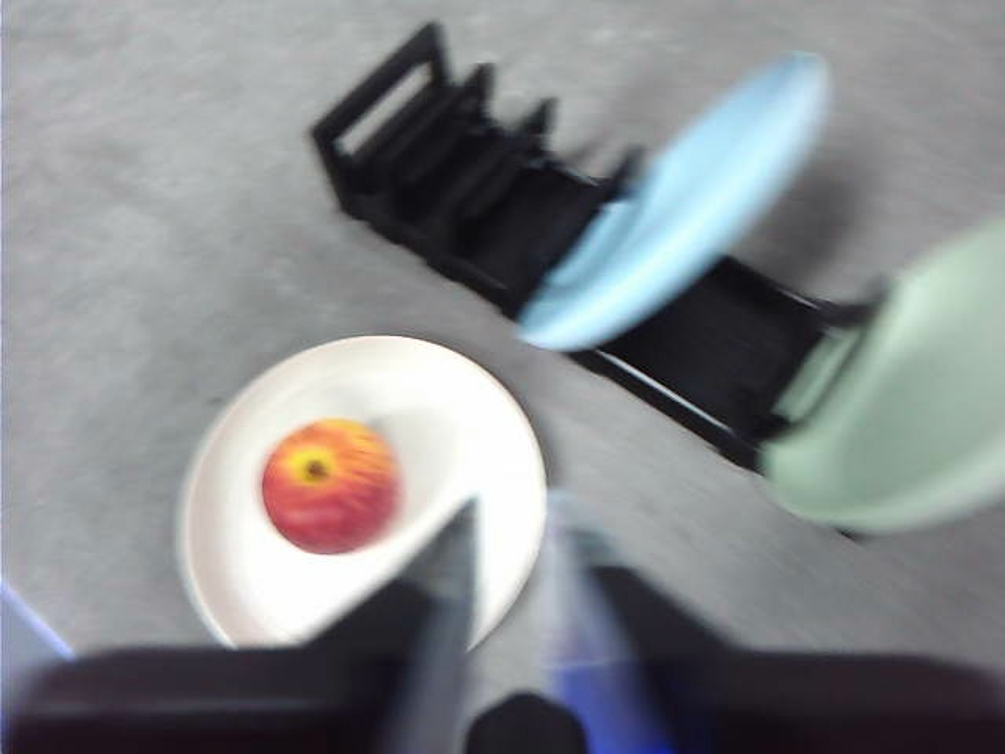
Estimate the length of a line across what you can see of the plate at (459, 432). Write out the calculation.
True size: about 20.3 cm
Opposite edges: (182, 492), (545, 490)
Size in the image = sqrt((545 - 182)^2 + (492 - 490)^2) = 363 px
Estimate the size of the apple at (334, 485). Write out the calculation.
True size: about 6.8 cm
Opposite edges: (267, 512), (395, 461)
Size in the image = sqrt((395 - 267)^2 + (512 - 461)^2) = 138 px
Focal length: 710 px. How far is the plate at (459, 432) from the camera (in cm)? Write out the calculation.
Depth = focal length * true size / size in the image = 710 * 20.3 / 363 = 39.7 cm
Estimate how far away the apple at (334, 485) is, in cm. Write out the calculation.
Depth = focal length * true size / size in the image = 710 * 6.8 / 138 = 35.0 cm
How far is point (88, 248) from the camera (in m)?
0.493
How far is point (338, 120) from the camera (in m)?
0.434
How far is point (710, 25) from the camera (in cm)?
56.0
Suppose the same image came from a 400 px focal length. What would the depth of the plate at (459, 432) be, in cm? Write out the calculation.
Depth = focal length * true size / size in the image = 400 * 20.3 / 363 = 22.4 cm
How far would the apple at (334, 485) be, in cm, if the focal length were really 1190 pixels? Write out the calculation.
Depth = focal length * true size / size in the image = 1190 * 6.8 / 138 = 58.6 cm
